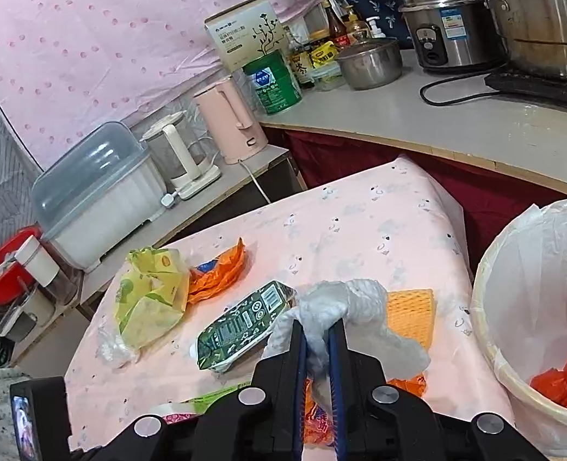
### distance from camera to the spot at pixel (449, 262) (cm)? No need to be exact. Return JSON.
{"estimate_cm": 32}

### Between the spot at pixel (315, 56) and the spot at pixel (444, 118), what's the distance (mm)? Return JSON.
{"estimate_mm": 714}

